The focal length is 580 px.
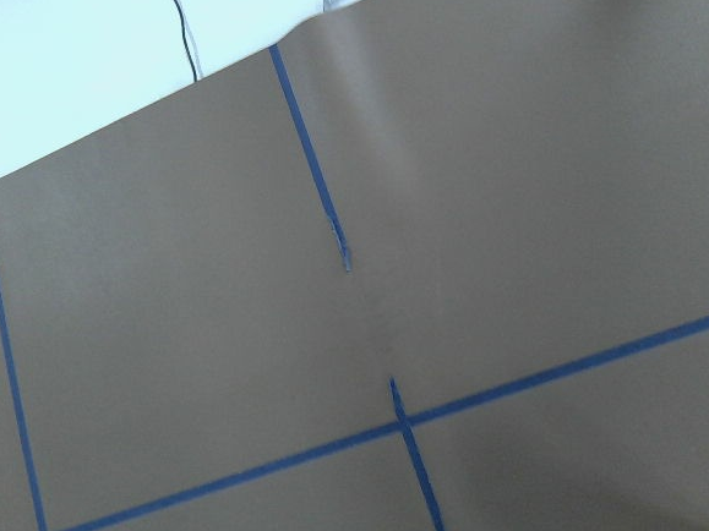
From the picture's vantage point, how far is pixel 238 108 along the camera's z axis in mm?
602

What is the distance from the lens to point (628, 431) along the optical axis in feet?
1.537

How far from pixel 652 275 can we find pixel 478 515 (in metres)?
0.248

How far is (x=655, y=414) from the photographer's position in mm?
465

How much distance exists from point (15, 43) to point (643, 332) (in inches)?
32.02

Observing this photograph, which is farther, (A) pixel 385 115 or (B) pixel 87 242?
(B) pixel 87 242

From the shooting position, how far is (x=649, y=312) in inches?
18.76

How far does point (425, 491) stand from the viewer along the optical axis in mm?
502

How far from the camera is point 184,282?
592 mm

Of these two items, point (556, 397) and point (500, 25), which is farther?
point (500, 25)

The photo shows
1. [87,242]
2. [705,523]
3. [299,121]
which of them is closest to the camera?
[705,523]

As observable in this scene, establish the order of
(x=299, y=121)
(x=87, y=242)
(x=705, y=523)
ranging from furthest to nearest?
(x=87, y=242)
(x=299, y=121)
(x=705, y=523)

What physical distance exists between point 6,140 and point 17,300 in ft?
0.753

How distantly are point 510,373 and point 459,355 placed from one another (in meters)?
0.045

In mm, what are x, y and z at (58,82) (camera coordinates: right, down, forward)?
(-373, -230, 719)

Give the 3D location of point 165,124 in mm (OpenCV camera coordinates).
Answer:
(-205, -154, 624)

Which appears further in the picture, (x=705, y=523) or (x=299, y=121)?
(x=299, y=121)

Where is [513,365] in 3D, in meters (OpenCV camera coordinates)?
(0.137, 0.086, 0.498)

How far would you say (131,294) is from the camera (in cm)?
60.6

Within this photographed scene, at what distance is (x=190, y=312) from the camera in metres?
0.585

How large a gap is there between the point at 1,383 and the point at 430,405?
476mm

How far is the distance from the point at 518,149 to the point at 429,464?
291 mm

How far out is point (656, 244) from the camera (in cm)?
48.2
